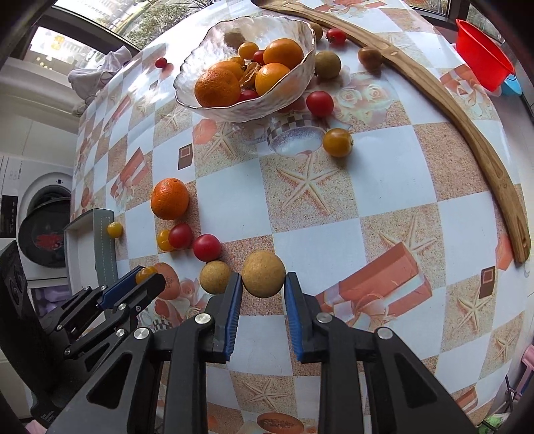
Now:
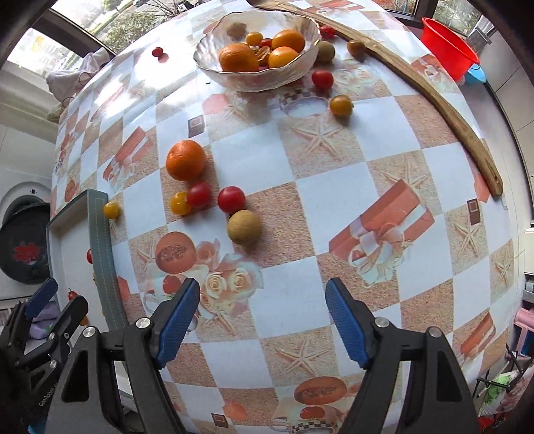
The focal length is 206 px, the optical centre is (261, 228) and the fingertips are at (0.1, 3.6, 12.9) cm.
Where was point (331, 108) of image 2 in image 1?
[324, 146]
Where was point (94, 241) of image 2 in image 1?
[99, 257]
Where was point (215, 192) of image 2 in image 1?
[196, 233]
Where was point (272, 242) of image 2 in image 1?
[243, 294]
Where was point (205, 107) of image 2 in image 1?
[194, 134]
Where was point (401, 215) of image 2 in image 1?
[390, 287]
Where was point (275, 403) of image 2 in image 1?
[241, 422]
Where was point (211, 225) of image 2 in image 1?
[193, 265]
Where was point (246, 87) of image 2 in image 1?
[229, 117]
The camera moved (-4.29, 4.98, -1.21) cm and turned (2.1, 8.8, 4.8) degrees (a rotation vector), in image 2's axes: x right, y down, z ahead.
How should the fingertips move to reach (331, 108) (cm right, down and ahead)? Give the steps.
Same point in image 1: (324, 146)
Lens distortion: too large to triangulate
Depth: about 15.0 cm
Right of the camera: about 6.1 cm
Down from the camera: about -10.5 cm
Offset = (right, down, depth) - fingertips = (6.1, -10.5, 15.0) - (0.1, 3.6, 12.9) = (6.0, -14.1, 2.1) cm
Is that point where the fingertips would close? no
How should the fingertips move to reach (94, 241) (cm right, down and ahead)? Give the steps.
Same point in image 1: (99, 257)
Lens distortion: too large to triangulate
Depth: about 18.5 cm
Right of the camera: about -20.1 cm
Down from the camera: about 1.6 cm
Offset = (right, down, depth) - fingertips = (-20.1, 1.6, 18.5) - (0.1, 3.6, 12.9) = (-20.2, -2.0, 5.6) cm
Is that point where the fingertips would close? no
